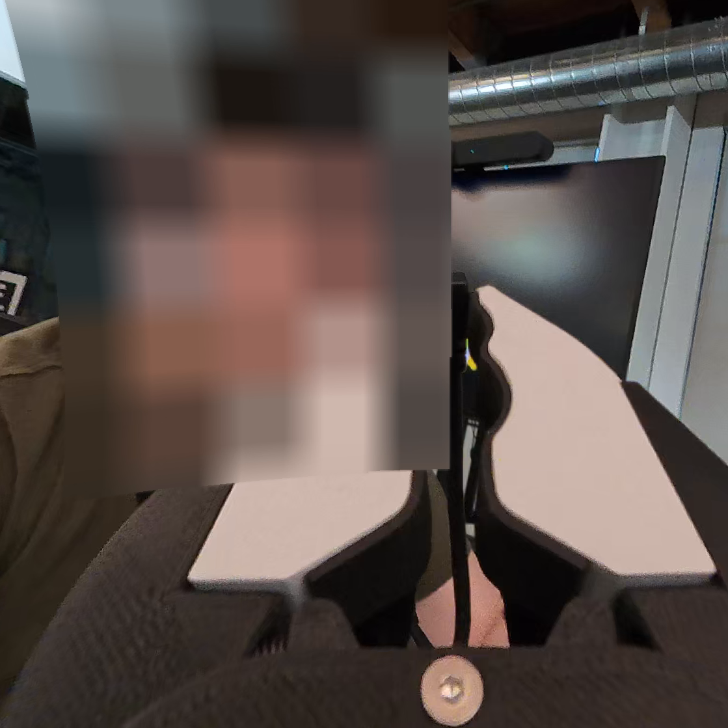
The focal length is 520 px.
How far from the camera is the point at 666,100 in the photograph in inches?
102.45

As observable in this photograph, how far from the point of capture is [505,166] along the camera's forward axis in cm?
182.6

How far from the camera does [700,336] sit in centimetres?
263.7

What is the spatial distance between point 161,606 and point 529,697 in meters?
0.043

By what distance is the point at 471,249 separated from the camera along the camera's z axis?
1921 mm

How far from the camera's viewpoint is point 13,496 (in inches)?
14.69

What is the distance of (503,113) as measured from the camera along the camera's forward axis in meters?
3.000

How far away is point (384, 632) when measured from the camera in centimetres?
20.8

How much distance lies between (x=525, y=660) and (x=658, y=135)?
133.73 inches

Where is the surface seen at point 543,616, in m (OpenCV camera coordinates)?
(0.027, 0.035, 0.074)

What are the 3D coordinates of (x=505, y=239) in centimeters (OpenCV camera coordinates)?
(54.1, -46.5, 182.2)

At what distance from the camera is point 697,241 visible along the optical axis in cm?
264.4

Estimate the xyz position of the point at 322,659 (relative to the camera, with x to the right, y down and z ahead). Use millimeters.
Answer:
(-3, 29, 57)

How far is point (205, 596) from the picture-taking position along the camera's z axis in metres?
0.069
